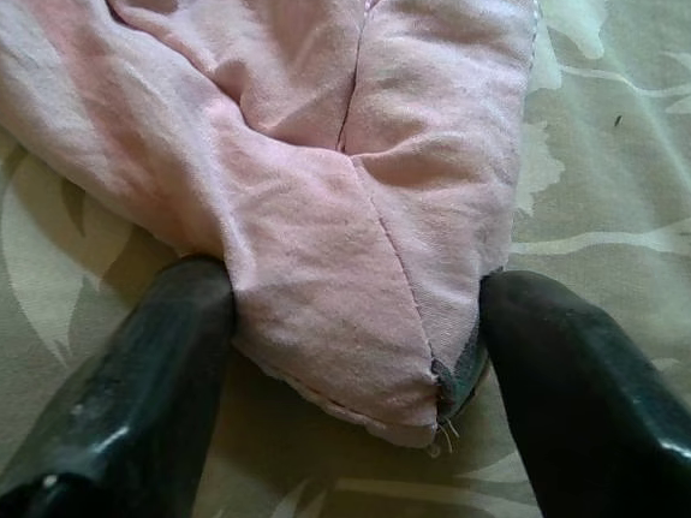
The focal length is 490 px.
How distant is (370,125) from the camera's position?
0.346ft

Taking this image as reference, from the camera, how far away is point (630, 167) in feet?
0.443

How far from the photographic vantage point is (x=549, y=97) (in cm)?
13.5

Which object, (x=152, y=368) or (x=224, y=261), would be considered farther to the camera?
(x=224, y=261)

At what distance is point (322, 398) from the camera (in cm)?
9.0

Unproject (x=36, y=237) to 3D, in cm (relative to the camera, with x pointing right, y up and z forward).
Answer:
(-6.7, 0.5, 10.0)

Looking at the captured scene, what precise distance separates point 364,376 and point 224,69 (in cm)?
7.7

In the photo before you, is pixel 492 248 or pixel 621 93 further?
pixel 621 93

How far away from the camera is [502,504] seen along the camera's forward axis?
0.107 metres

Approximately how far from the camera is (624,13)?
153 mm

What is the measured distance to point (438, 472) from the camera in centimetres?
10.2

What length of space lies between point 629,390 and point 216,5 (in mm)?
118

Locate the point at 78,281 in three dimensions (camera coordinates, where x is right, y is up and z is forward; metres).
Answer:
(-0.057, -0.005, 0.100)

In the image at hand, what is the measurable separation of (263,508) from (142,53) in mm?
100

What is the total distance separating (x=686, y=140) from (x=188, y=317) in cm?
15.0

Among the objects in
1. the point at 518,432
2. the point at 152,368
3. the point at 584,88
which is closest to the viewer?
the point at 152,368

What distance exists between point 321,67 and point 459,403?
0.079 m

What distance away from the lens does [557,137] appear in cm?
13.2

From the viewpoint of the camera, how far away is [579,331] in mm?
70

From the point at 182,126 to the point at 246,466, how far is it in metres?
0.070

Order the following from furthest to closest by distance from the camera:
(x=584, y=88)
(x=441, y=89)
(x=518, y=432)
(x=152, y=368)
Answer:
(x=584, y=88), (x=441, y=89), (x=518, y=432), (x=152, y=368)

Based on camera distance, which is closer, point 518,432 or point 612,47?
point 518,432

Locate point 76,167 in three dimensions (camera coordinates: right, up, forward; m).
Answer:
(-0.057, 0.019, 0.099)
